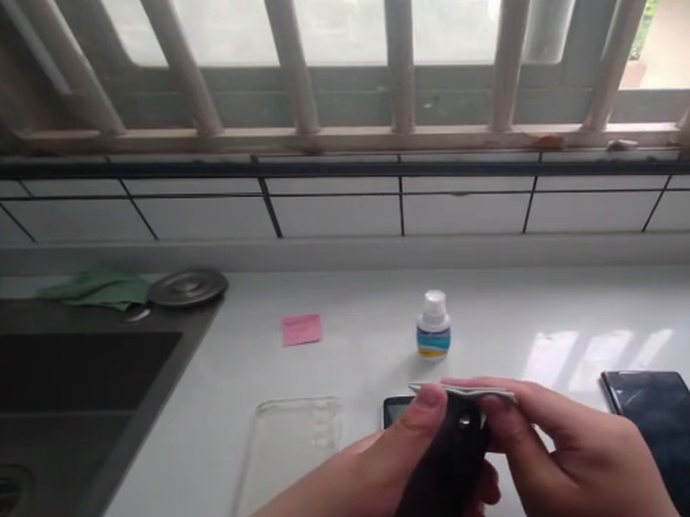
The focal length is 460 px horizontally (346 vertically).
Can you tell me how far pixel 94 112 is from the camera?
510 millimetres

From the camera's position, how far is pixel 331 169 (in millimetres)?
506

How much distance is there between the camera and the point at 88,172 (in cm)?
54.5

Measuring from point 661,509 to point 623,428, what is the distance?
4.8cm

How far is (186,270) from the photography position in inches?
23.89

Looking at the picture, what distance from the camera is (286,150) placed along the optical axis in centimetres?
50.0

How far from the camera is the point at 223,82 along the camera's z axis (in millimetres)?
476

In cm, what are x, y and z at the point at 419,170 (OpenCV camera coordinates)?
(8.4, -13.0, 50.1)

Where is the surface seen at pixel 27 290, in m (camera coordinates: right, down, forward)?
(-0.385, 0.053, 0.648)

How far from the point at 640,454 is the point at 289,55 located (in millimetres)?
483

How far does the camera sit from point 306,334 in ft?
1.636

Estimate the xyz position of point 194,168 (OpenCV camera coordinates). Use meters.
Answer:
(-0.154, -0.128, 0.524)

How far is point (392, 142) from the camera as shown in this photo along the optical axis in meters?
0.480

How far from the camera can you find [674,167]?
1.474ft
